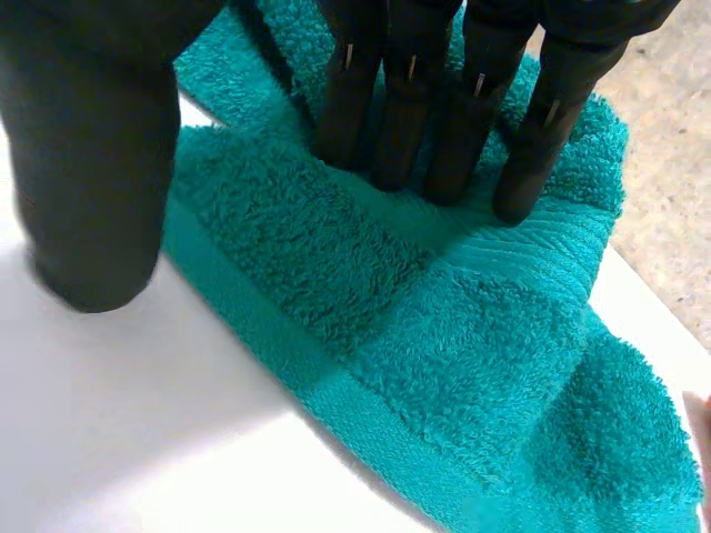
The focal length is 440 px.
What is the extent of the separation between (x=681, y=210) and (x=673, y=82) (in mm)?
148

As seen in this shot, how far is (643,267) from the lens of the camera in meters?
0.550

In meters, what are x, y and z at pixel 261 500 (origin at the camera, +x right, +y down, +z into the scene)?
(-0.020, 0.052, 0.094)

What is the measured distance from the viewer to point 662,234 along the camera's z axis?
20.96 inches

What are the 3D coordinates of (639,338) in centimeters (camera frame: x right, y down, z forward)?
(23.6, 6.2, 35.7)

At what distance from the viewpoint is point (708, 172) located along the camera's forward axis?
49.7cm

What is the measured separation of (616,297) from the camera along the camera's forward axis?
396 millimetres

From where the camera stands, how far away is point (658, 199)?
1.731ft

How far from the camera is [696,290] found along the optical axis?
20.65 inches

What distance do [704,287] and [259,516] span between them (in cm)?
61.5

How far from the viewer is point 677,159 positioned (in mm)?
510

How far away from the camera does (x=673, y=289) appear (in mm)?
537

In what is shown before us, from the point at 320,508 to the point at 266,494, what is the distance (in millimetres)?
14

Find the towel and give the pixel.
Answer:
(467, 343)
